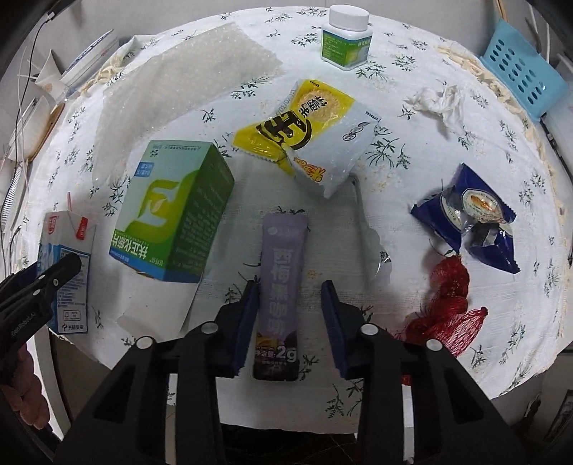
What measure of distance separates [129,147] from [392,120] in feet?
0.82

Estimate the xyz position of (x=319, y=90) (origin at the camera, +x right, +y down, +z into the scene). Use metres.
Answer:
(0.022, -0.115, 0.149)

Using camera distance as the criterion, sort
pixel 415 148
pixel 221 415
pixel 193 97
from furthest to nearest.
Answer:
pixel 193 97
pixel 415 148
pixel 221 415

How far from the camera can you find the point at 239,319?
85 mm

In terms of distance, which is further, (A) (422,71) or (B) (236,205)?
(A) (422,71)

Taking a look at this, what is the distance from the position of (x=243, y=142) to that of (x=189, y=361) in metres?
0.13

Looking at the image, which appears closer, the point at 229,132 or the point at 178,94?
the point at 229,132

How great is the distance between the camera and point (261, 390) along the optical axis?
113 mm

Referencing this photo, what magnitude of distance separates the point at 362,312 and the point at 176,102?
0.824 feet

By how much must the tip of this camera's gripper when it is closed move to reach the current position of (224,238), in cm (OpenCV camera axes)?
(-4.5, -3.3, 0.9)

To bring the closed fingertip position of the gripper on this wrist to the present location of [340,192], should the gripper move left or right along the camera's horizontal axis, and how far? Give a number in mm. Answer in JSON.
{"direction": "right", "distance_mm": 31}

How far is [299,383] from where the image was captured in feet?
0.37

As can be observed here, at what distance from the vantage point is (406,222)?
0.443 feet

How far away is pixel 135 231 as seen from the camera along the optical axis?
0.09 meters

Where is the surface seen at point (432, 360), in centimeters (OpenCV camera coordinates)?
(4.9, 4.5, 5.6)

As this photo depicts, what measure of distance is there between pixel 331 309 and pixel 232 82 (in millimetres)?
217

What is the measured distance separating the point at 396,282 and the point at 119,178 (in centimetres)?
24.7

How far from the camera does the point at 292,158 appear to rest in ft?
0.43

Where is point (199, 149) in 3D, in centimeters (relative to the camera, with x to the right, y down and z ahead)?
(-4.7, -4.3, 10.1)

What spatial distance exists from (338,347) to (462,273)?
0.291 ft

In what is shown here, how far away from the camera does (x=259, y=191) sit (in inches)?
5.69

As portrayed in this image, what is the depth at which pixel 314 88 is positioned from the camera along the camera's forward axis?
0.15 meters

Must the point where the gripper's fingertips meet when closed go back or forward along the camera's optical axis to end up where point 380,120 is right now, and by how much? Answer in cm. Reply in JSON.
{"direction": "forward", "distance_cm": 2.7}

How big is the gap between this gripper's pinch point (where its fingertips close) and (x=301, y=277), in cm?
1.1

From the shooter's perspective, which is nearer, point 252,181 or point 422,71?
point 252,181

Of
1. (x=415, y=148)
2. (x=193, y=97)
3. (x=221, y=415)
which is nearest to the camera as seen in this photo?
(x=221, y=415)

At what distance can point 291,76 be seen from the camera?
17.4 centimetres
